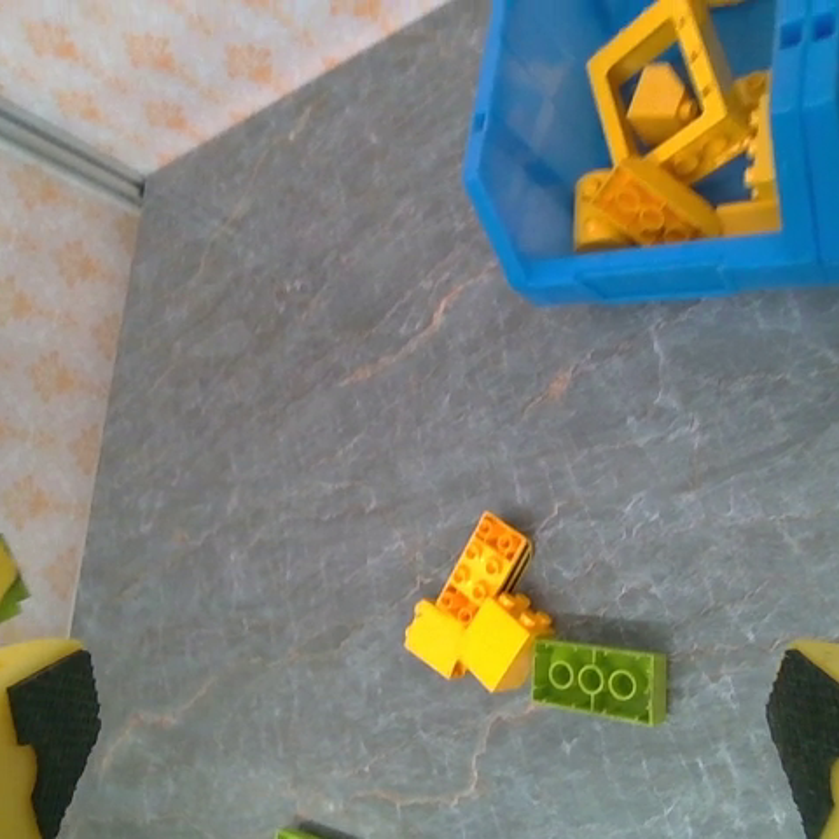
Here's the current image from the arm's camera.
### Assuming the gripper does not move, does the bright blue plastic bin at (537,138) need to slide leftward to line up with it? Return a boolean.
true

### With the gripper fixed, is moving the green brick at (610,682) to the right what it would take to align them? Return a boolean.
false

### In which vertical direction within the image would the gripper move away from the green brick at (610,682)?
up

